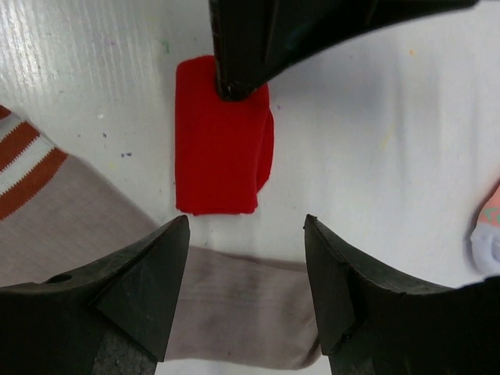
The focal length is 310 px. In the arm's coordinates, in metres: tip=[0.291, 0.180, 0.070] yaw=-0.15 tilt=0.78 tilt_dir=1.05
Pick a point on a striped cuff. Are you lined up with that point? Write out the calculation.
Striped cuff: pixel (30, 158)
Going straight down, the gripper lands at: (230, 210)
Gap right in the picture ~ -0.103 m
Gap up in the picture ~ 0.031 m
Picture right, in the arm's axes = (cos(yaw), sin(yaw)) = (cos(-0.15), sin(-0.15)) = (0.989, -0.149)
Picture up, in the arm's axes = (-sin(yaw), cos(yaw)) = (0.149, 0.989)
Move = gap right * picture right + gap up * picture up = -0.103 * (0.989, -0.149) + 0.031 * (0.149, 0.989) = (-0.097, 0.046) m
Target = tip + move = (0.291, 0.180) + (-0.097, 0.046) = (0.194, 0.226) m
Length of the move = sqrt((-0.097)**2 + 0.046**2) = 0.107 m
Lined up (within 0.02 m)? 0.107 >= 0.02, so no
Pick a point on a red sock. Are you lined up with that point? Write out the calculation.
Red sock: pixel (224, 138)
Going straight down, the gripper lands at: (230, 210)
Gap right in the picture ~ -0.002 m
Gap up in the picture ~ 0.041 m
Picture right, in the arm's axes = (cos(yaw), sin(yaw)) = (cos(-0.15), sin(-0.15)) = (0.989, -0.149)
Picture up, in the arm's axes = (-sin(yaw), cos(yaw)) = (0.149, 0.989)
Move = gap right * picture right + gap up * picture up = -0.002 * (0.989, -0.149) + 0.041 * (0.149, 0.989) = (0.004, 0.041) m
Target = tip + move = (0.291, 0.180) + (0.004, 0.041) = (0.295, 0.221) m
Length of the move = sqrt(0.004**2 + 0.041**2) = 0.041 m
Lined up (within 0.02 m)? 0.041 >= 0.02, so no
